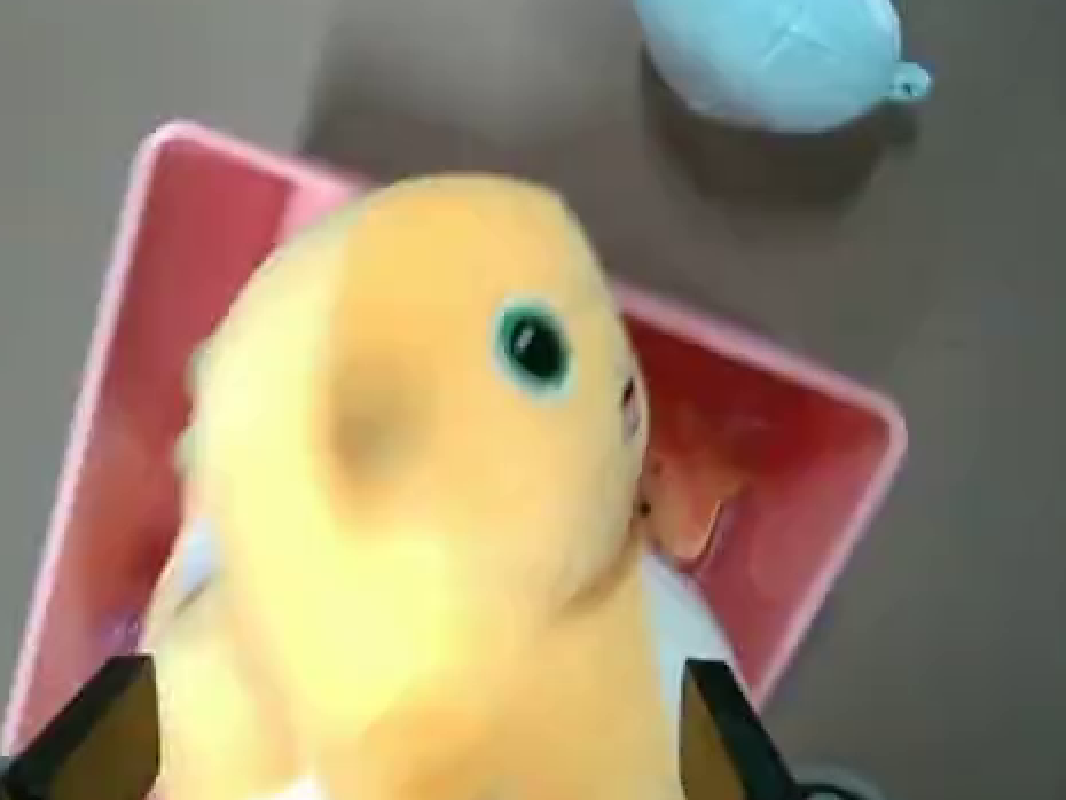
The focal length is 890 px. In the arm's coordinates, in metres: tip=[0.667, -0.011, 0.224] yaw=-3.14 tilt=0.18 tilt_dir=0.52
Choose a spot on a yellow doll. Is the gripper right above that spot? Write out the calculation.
Yellow doll: pixel (409, 663)
Where the gripper would land: (461, 587)
Gap right in the picture ≈ -0.011 m
Gap up in the picture ≈ -0.018 m
Picture right, in the arm's axes = (cos(yaw), sin(yaw)) = (cos(-3.14), sin(-3.14)) = (-1.000, -0.002)
Picture up, in the arm's axes = (-sin(yaw), cos(yaw)) = (0.002, -1.000)
Move = gap right × picture right + gap up × picture up = -0.011 × (-1.000, -0.002) + (-0.018) × (0.002, -1.000) = (0.011, 0.018) m
Goal = tip + move = (0.667, -0.011) + (0.011, 0.018) = (0.678, 0.007) m
Length of the move = √(0.011² + 0.018²) = 0.021 m
Lined up (within 0.02 m)? 0.021 ≥ 0.02, so no
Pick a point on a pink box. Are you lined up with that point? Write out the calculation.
Pink box: pixel (817, 441)
Where the gripper would land: (461, 587)
Gap right in the picture ≈ 0.098 m
Gap up in the picture ≈ -0.002 m
Picture right, in the arm's axes = (cos(yaw), sin(yaw)) = (cos(-3.14), sin(-3.14)) = (-1.000, -0.002)
Picture up, in the arm's axes = (-sin(yaw), cos(yaw)) = (0.002, -1.000)
Move = gap right × picture right + gap up × picture up = 0.098 × (-1.000, -0.002) + (-0.002) × (0.002, -1.000) = (-0.098, 0.002) m
Goal = tip + move = (0.667, -0.011) + (-0.098, 0.002) = (0.569, -0.009) m
Length of the move = √((-0.098)² + 0.002²) = 0.098 m
Lined up (within 0.02 m)? 0.098 ≥ 0.02, so no
